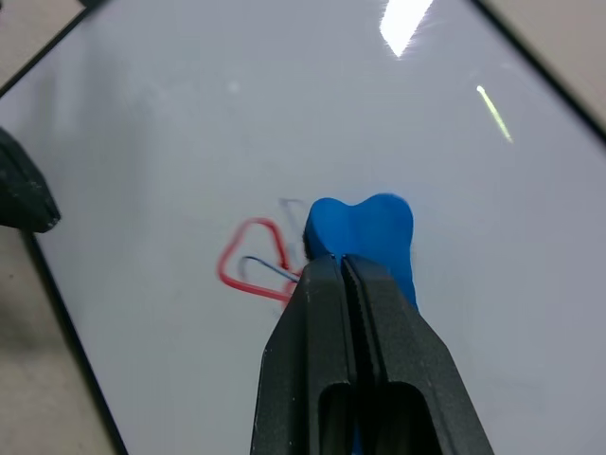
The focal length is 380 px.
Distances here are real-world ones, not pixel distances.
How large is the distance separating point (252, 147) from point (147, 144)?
50 millimetres

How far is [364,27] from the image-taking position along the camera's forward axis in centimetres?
15.0

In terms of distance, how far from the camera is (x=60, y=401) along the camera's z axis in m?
0.145

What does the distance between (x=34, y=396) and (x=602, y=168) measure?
0.223 m

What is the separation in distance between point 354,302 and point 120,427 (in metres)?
0.129

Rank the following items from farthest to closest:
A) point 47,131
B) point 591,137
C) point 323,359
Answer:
point 47,131 → point 591,137 → point 323,359

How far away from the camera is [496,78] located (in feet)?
0.448

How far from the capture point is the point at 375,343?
64mm

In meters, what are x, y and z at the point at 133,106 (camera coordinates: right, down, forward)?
(-0.075, -0.055, 0.170)

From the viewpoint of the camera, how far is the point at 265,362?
6.5cm

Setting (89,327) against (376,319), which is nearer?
(376,319)

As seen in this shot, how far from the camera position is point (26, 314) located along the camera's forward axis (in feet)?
0.507

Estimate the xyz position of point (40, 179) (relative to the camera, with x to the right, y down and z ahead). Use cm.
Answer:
(-9.1, -1.7, 13.1)

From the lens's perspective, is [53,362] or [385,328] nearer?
[385,328]

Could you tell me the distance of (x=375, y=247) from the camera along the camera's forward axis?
4.58 inches

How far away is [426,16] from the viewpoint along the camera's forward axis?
0.480 ft

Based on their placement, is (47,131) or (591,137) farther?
(47,131)

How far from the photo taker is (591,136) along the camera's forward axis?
12.8cm

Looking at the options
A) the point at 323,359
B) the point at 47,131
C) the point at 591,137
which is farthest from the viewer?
the point at 47,131

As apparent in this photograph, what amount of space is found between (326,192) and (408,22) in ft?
0.253

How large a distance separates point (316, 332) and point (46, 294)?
151 millimetres

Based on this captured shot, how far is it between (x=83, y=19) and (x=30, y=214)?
0.115 meters

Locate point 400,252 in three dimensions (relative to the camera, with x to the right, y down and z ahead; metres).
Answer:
(0.032, 0.008, 0.116)
